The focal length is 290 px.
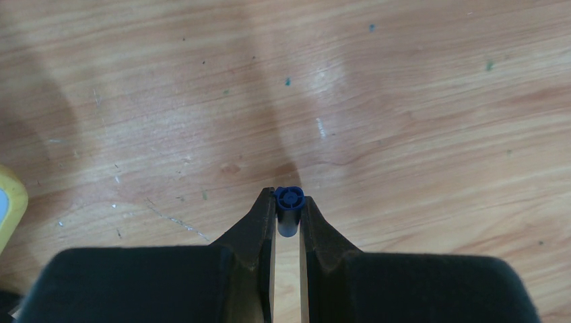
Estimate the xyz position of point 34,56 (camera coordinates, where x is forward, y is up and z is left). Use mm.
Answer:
(121, 45, 108)

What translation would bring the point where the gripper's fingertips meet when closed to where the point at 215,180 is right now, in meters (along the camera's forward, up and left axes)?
(0.002, 0.010, 0.038)

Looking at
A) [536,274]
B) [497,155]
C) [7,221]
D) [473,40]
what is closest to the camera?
[7,221]

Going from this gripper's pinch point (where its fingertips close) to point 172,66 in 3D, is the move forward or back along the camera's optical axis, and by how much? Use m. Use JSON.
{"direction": "back", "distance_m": 0.020}

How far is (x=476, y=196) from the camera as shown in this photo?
176mm

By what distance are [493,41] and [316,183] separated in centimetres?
11.3

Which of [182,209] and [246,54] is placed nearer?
[246,54]

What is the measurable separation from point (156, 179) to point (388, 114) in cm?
12.3

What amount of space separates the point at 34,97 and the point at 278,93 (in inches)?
4.27

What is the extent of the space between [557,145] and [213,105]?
0.645 feet

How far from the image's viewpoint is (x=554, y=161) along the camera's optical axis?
0.566 ft

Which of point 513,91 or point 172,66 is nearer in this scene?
point 172,66

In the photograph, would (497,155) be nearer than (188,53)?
No

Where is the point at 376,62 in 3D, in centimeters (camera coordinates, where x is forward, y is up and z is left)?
(13.9, 4.9, -4.1)

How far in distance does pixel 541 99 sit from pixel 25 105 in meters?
0.256

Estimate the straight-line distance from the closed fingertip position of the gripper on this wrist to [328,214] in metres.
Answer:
0.031

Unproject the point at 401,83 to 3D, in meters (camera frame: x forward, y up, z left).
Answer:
(0.144, 0.041, -0.055)

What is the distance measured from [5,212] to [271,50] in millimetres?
128

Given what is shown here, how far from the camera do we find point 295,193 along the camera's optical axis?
0.135 meters

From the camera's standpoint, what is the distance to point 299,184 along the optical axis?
158 millimetres

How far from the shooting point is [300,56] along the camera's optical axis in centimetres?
13.4

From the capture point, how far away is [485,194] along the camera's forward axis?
0.577ft

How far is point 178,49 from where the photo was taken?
127 mm

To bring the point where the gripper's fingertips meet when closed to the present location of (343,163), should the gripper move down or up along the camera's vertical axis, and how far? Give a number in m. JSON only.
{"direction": "up", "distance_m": 0.019}

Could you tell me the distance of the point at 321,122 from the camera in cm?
14.7

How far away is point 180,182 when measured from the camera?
0.491 feet

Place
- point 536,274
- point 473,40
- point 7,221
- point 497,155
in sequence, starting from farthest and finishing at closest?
point 536,274
point 497,155
point 473,40
point 7,221
